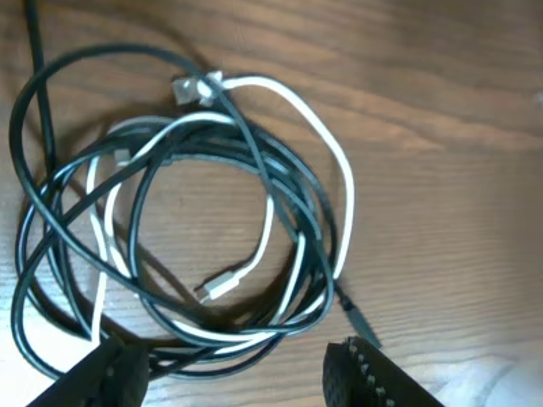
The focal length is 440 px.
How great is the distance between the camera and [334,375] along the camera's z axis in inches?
2.95

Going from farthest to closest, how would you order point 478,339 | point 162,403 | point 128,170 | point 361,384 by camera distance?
point 478,339
point 162,403
point 128,170
point 361,384

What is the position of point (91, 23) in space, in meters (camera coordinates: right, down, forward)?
(-0.084, -0.084, 0.201)

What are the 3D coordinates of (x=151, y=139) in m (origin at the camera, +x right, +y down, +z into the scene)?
(-0.057, -0.031, 0.207)

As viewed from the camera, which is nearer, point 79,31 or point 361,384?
point 361,384

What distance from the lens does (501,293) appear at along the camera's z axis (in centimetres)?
37.8

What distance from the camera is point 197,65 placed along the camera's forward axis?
22.8 centimetres

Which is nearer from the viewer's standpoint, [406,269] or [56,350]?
[56,350]

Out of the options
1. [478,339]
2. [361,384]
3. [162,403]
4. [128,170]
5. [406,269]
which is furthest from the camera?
[478,339]

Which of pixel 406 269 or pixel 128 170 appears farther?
pixel 406 269

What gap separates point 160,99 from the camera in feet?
0.724

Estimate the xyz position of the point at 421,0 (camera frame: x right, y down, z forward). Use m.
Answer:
(0.098, -0.134, 0.299)

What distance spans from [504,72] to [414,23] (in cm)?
9.8

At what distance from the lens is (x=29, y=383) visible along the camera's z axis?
8.03 inches

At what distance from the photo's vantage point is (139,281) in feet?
0.704

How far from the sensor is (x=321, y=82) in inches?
10.52

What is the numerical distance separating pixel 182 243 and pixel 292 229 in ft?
0.216

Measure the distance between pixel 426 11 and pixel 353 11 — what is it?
62 millimetres

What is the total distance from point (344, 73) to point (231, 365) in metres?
0.189

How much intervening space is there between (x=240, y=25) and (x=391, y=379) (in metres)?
0.210

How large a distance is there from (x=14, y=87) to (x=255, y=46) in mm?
125

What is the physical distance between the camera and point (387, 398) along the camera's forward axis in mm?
68

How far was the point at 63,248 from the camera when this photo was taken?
0.661 ft
